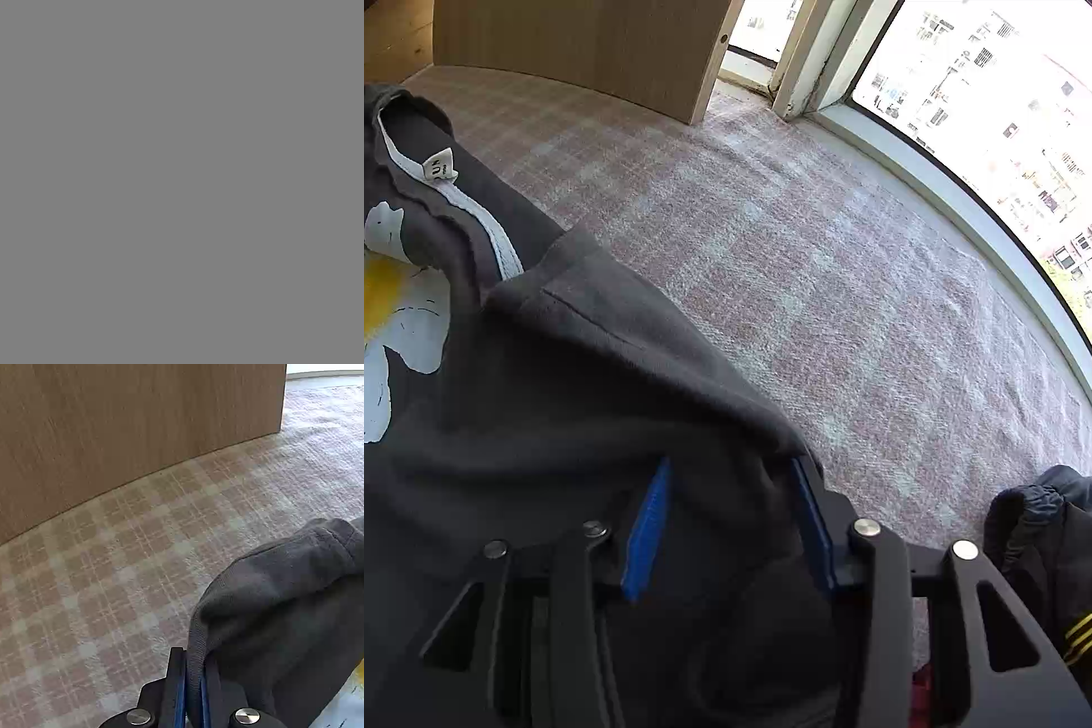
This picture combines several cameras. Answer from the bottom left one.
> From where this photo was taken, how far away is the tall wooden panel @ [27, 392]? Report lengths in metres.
Approximately 0.179 metres.
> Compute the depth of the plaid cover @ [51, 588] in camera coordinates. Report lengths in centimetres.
Approximately 23.9 centimetres.
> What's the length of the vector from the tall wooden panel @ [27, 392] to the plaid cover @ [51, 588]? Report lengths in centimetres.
Approximately 16.0 centimetres.
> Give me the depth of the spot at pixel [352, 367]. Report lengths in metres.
Approximately 0.404 metres.
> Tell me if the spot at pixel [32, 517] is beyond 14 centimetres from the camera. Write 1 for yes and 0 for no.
1
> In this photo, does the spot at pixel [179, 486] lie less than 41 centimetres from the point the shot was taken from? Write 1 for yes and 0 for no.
1
